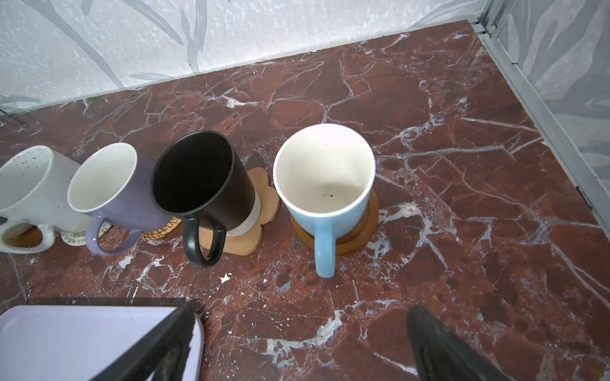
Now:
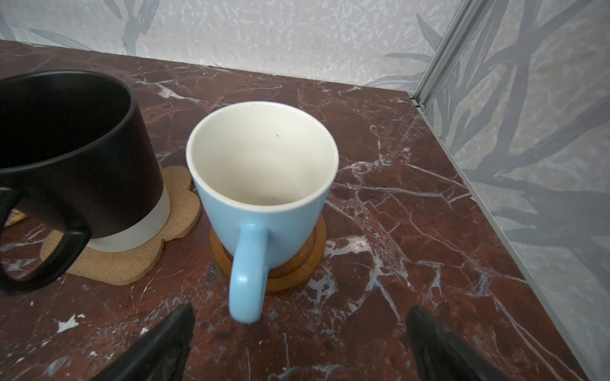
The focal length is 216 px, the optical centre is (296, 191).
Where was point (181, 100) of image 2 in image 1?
[243, 107]
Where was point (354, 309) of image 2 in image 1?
[406, 261]
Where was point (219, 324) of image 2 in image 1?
[308, 275]
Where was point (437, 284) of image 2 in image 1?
[487, 236]
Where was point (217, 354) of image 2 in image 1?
[310, 293]
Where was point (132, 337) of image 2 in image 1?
[259, 284]
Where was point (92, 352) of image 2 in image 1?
[242, 293]
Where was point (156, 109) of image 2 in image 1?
[229, 120]
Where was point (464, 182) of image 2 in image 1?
[538, 123]
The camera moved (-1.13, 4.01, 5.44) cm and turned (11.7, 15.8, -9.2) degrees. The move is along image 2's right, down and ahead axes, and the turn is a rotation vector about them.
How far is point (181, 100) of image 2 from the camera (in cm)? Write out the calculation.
Match in image 1: (243, 107)
Lens distortion: small
With the camera's turn undone = (243, 107) rotated by (-11.7, -15.8, 9.2) degrees = (191, 136)
Shift in y = 136 - 100 = 36 px
Pixels from centre = 136 - 191 = -55 px
Depth = (focal length * move down - pixels from centre * move ahead) / shift = (216 * 4.01 - (-55) * 5.44) / 36 = (866.16 - (-299.2)) / 36 = 1165.36 / 36 = 32.4 cm
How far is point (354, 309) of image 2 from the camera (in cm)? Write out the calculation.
Match in image 1: (406, 261)
Lens distortion: small, but non-square pixels can throw off triangulation
Estimated depth ~ 18.3 cm
